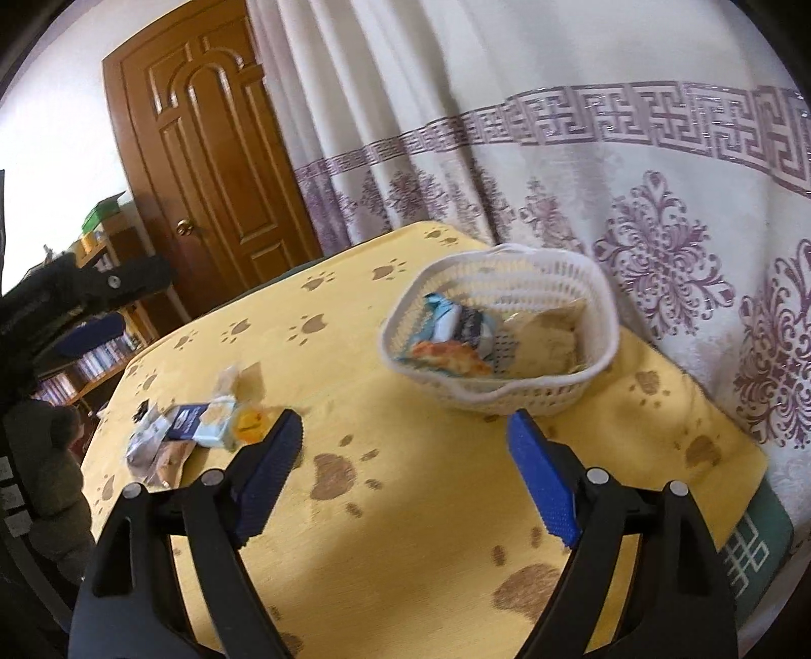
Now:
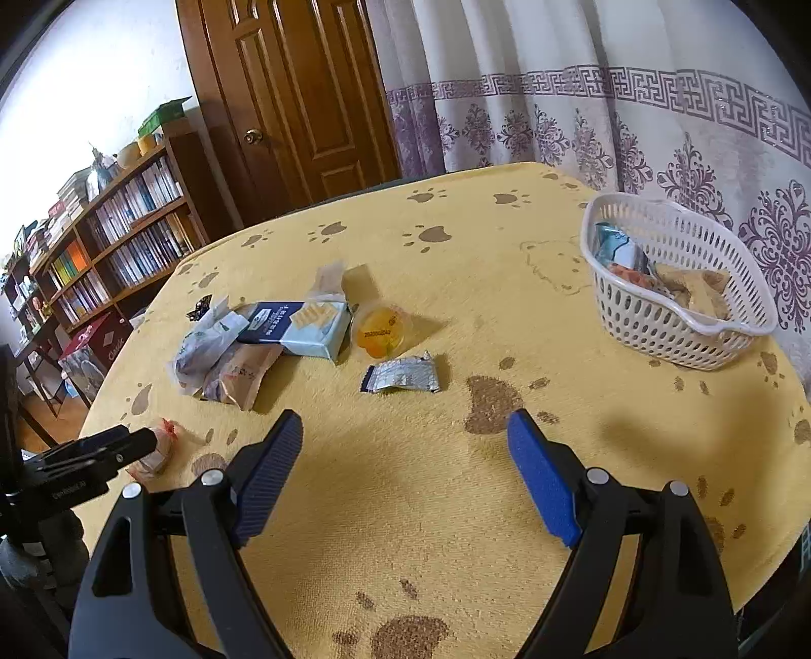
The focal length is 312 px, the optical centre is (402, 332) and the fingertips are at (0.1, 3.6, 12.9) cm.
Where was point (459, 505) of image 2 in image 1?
[305, 553]
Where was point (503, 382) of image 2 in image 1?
[341, 457]
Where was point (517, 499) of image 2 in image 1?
[345, 549]
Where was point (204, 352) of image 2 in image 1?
[144, 449]
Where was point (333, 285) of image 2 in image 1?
[227, 388]
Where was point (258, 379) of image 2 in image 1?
[180, 468]
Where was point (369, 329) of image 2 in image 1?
[243, 425]
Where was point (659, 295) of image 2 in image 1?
[440, 374]
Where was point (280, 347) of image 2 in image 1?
[193, 442]
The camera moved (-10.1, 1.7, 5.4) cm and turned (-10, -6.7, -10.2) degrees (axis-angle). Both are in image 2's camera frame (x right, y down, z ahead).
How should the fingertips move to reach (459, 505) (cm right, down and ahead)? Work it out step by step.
Match in image 1: (305, 553)
Lens distortion: too large to triangulate
Depth by eye: about 14.6 cm
Right of the camera: about 3.1 cm
Down from the camera: about 9.2 cm
From the fingertips = (right, down, depth) - fingertips = (3.1, 9.2, 14.6) - (0.1, 3.6, 12.9) = (3.0, 5.6, 1.7) cm
Would the fingertips close on that exact spot? no
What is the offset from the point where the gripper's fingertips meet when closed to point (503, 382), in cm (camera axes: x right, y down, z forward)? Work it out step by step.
Match in image 1: (341, 457)
Lens distortion: too large to triangulate
Depth by eye: about 19.6 cm
Right of the camera: about 6.6 cm
Down from the camera: about 3.3 cm
From the fingertips = (right, down, depth) - fingertips = (6.6, 3.3, 19.6) - (0.1, 3.6, 12.9) = (6.5, -0.3, 6.7) cm
Would the fingertips close on that exact spot? no
